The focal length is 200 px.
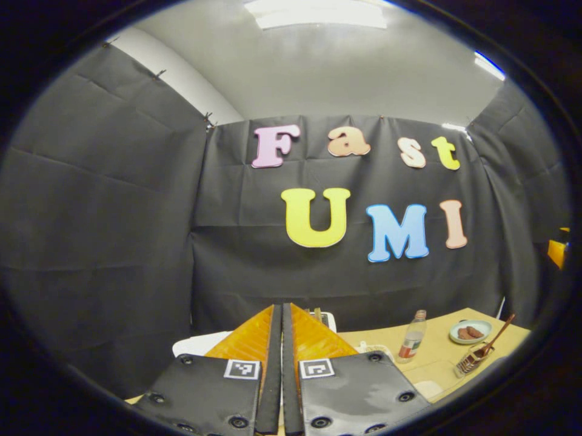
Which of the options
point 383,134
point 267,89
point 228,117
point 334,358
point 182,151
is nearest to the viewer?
point 334,358

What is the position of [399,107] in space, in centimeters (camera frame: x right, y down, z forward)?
(164.9, -186.7, 210.6)

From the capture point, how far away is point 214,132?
1.244 meters

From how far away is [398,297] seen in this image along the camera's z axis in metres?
0.802

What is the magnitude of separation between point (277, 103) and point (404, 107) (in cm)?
198.2

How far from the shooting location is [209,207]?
1034mm

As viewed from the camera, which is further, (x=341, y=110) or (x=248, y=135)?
(x=341, y=110)

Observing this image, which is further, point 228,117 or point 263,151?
point 228,117

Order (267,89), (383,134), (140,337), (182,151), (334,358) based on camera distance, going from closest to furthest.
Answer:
(334,358), (140,337), (182,151), (383,134), (267,89)

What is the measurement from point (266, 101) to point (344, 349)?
3357mm

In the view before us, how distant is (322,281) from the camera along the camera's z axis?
2.834 feet

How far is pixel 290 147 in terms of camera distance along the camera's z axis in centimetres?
111.6

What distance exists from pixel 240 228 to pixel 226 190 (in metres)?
0.281

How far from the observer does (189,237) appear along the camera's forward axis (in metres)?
0.973

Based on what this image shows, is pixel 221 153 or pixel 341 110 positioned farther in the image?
pixel 341 110

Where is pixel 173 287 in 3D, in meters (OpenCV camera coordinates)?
(-0.595, 0.404, 0.801)

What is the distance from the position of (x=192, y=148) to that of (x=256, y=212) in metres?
0.666

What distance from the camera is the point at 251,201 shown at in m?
1.015

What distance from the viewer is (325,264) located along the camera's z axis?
887 millimetres

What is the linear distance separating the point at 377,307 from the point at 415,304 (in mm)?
233

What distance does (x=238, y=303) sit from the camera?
0.847 metres

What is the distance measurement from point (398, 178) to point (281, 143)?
0.742 metres

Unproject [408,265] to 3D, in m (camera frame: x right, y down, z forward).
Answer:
(0.610, 0.276, 0.846)
